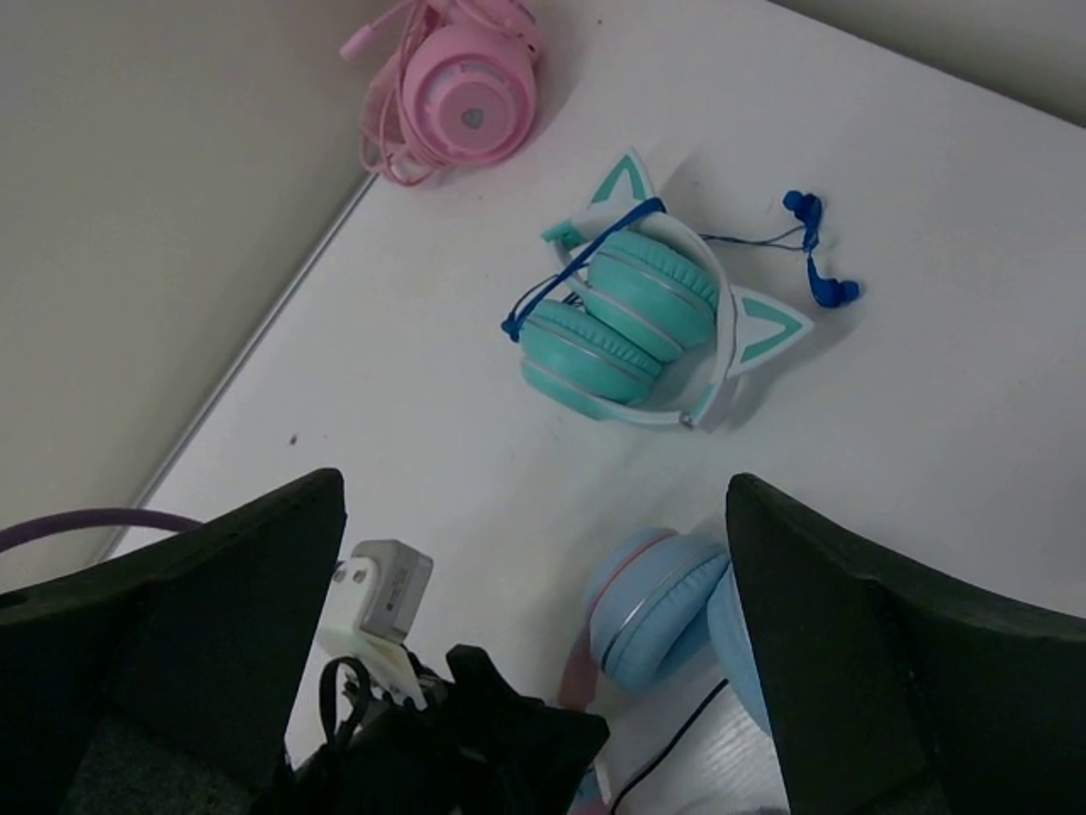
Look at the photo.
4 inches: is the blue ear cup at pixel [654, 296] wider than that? Nope
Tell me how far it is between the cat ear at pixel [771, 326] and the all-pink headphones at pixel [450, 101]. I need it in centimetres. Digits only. 30.5
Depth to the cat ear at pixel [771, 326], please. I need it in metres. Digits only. 0.353
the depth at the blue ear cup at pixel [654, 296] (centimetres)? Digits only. 36.0
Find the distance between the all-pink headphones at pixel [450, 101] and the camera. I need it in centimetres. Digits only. 49.8
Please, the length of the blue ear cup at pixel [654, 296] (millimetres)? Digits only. 81
